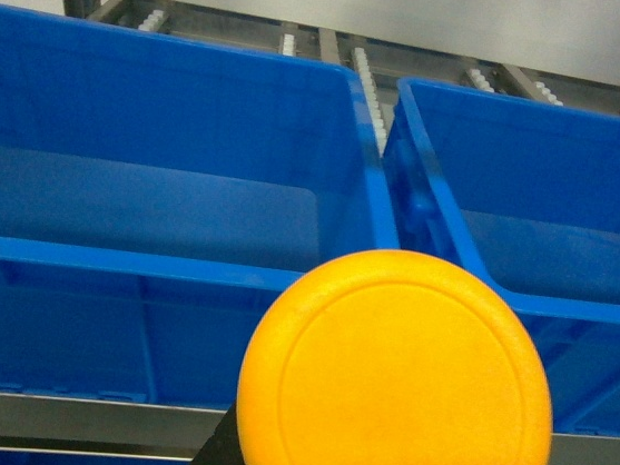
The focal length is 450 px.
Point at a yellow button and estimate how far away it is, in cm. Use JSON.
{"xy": [394, 387], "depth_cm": 6.2}
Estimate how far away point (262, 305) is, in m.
0.256
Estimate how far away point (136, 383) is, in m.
0.318
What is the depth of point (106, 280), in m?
0.237
